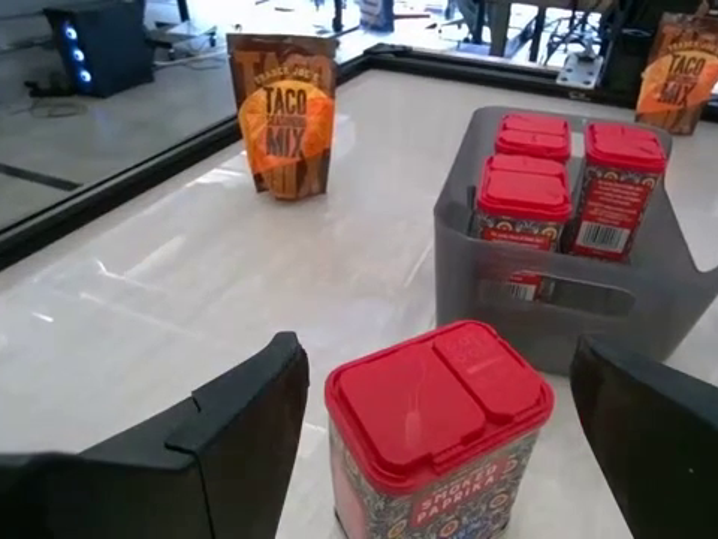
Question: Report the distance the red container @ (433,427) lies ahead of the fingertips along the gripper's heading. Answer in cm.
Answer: 1.5 cm.

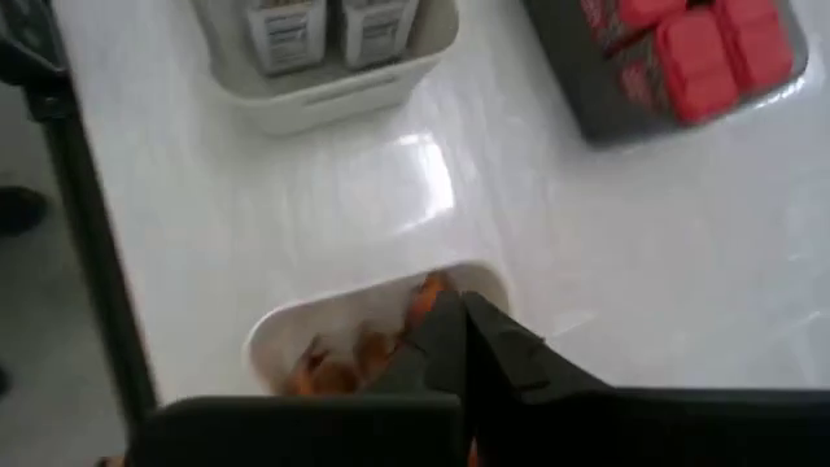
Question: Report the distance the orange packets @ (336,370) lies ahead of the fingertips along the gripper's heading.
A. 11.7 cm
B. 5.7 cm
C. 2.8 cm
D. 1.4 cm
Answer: A

